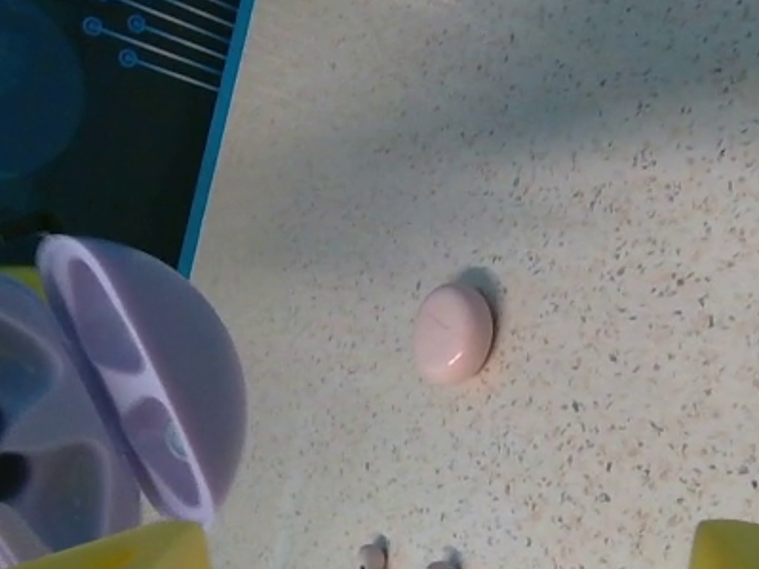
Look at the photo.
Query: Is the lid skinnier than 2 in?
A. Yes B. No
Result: A. Yes
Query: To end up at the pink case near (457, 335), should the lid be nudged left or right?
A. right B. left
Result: A. right
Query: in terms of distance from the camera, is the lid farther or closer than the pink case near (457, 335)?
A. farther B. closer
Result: B. closer
